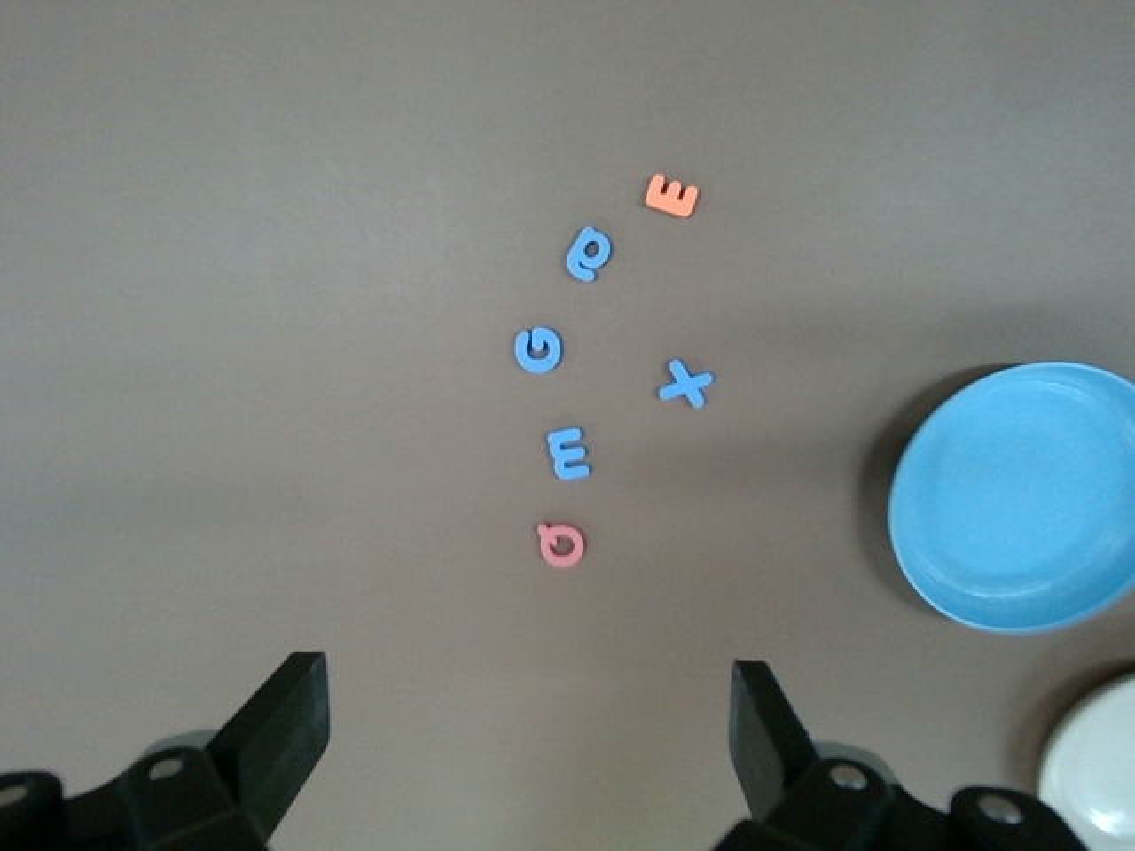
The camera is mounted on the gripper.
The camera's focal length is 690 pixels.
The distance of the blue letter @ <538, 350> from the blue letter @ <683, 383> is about one hundred five millimetres.
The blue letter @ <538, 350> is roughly thirty-three millimetres across.
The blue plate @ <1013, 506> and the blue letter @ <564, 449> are three hundred thirty millimetres apart.
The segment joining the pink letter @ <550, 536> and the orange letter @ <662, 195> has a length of two hundred fifty-four millimetres.
